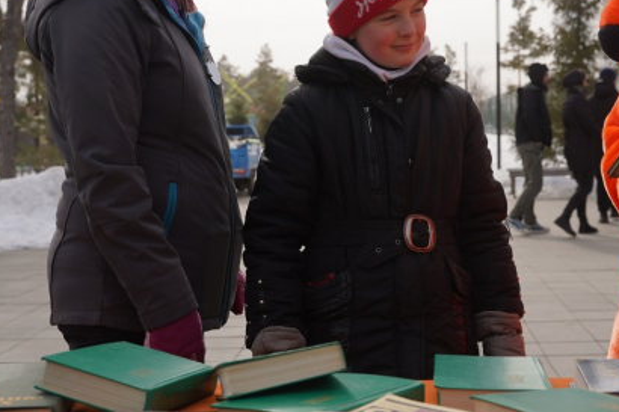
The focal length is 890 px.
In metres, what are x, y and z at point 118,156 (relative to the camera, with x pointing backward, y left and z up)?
(-2.11, 0.44, 0.12)

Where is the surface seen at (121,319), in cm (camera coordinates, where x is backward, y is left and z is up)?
(-223, 45, -27)

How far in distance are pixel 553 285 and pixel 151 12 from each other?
5.52 m

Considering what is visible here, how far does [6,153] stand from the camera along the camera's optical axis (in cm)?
1581

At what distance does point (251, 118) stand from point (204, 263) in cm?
3860

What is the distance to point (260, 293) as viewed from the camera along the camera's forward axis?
7.27 ft

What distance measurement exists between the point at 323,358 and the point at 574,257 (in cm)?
755

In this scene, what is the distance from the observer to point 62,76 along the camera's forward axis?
214 cm

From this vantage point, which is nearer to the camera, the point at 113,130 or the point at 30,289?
the point at 113,130

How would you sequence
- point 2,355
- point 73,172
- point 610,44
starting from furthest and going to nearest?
1. point 2,355
2. point 73,172
3. point 610,44

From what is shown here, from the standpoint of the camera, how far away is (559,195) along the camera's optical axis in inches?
643

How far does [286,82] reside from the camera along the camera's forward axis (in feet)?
223

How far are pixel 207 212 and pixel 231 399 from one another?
960 millimetres

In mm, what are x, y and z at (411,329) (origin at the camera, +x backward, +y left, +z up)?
(-2233, -256, -308)

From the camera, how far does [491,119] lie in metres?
66.9

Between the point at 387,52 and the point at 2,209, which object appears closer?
the point at 387,52

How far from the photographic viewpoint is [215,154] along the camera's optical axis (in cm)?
238

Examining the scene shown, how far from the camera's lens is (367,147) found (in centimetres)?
227

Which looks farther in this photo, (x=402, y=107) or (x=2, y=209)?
(x=2, y=209)

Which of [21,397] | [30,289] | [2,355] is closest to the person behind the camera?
[21,397]

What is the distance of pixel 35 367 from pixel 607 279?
6.36 metres

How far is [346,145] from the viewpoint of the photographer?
7.52ft

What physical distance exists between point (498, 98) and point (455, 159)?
20.8 metres
